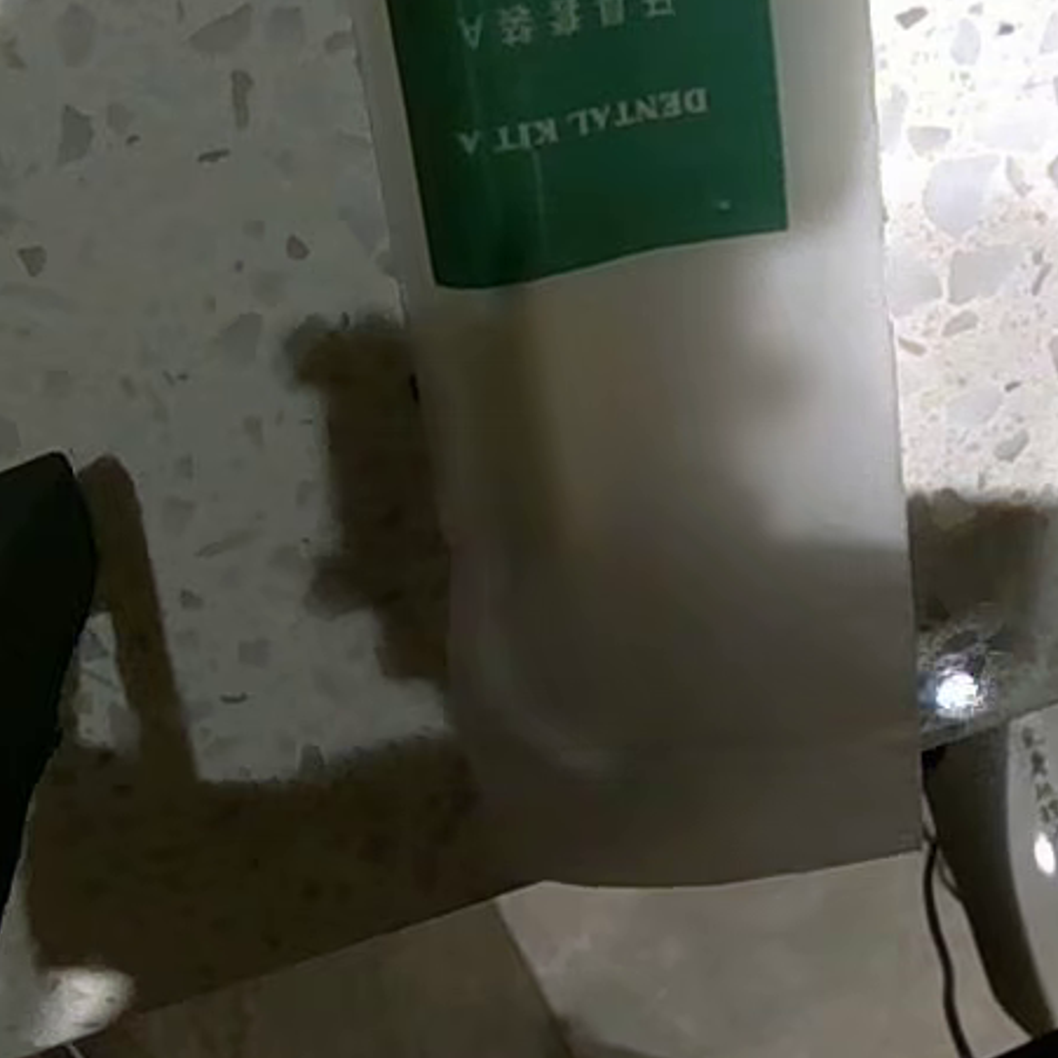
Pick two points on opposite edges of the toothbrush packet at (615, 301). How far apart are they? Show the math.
Physical size ~ 3.9 cm
Opposite edges: (410, 314), (886, 284)
Apparent size = sqrt((886 - 410)**2 + (314 - 284)**2) = 477 px
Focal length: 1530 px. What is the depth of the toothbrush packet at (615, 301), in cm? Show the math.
Distance from the camera = focal length * physical size / apparent size = 1530 * 3.9 / 477 = 12.5 cm
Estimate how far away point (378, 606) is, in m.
0.139
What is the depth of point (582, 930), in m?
1.263
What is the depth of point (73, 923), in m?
0.155
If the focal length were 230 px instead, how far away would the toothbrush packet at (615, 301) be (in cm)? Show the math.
Distance from the camera = focal length * physical size / apparent size = 230 * 3.9 / 477 = 1.9 cm
